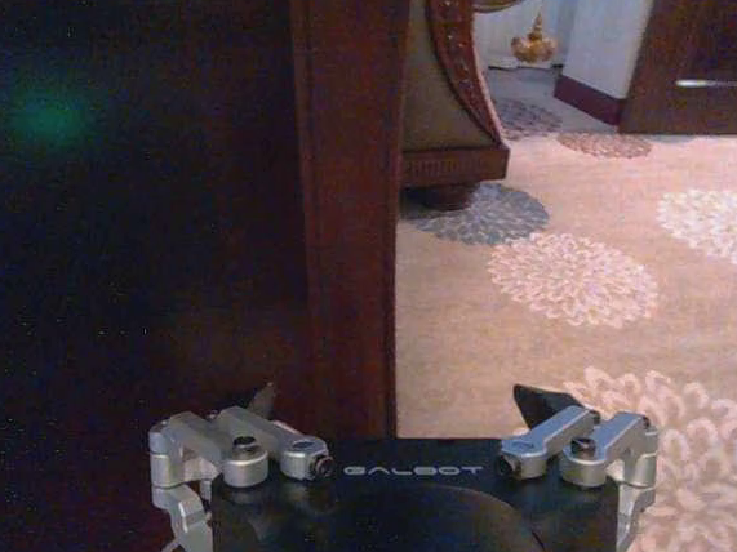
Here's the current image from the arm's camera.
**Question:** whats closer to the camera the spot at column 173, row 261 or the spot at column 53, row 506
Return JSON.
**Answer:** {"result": "spot at column 173, row 261"}

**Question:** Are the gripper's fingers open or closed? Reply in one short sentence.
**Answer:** The gripper is open.

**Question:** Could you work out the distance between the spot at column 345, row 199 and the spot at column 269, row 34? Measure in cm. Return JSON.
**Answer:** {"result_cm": 11.5}

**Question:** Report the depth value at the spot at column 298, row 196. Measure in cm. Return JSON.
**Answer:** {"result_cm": 34.4}

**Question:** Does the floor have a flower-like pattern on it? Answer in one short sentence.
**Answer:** Yes, the floor has a flower-like pattern.

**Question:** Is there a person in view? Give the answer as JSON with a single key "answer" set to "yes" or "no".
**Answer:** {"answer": "no"}

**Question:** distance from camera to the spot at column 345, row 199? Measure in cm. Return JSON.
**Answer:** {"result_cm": 35.1}

